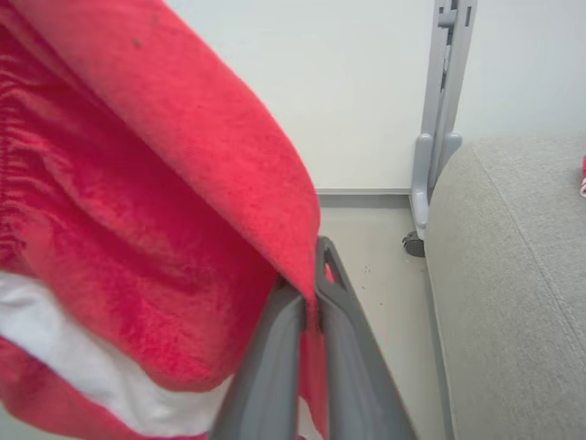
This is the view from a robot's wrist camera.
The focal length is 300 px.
**Question:** which is nearer, the point at <574, 389> or the point at <570, 124>
**Answer:** point at <574, 389>

**Question:** between the point at <519, 277> and the point at <366, 191> which is further from camera
**Answer:** point at <366, 191>

**Question:** Please determine whether the point at <359, 203> is closer to the camera than the point at <256, 35>. Answer yes or no.
**Answer:** No.

